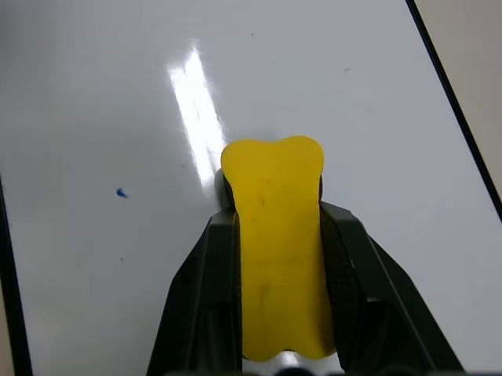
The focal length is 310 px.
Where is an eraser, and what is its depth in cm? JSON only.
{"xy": [275, 236], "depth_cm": 8.8}
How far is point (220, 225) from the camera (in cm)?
8.3
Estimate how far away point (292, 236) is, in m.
0.088
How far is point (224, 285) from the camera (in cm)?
6.3
